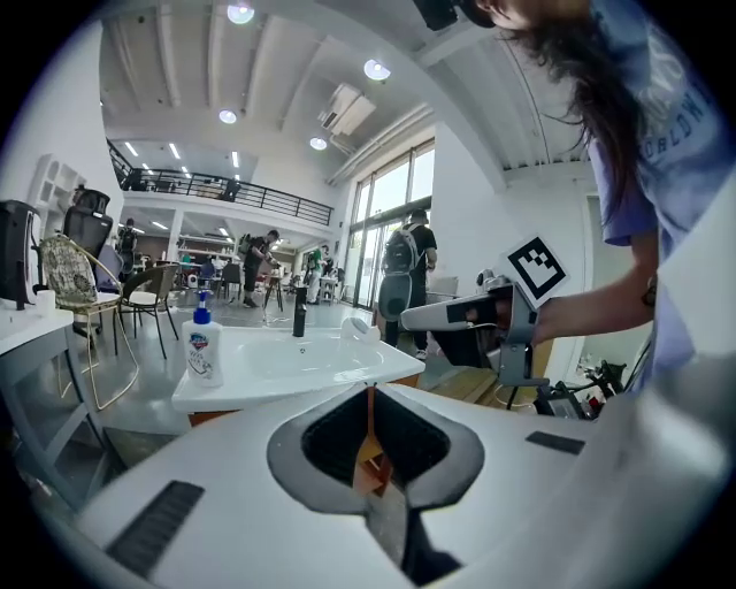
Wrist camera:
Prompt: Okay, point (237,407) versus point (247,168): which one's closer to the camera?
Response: Point (237,407)

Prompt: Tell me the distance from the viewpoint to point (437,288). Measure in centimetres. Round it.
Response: 233 cm

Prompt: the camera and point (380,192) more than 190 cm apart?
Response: Yes

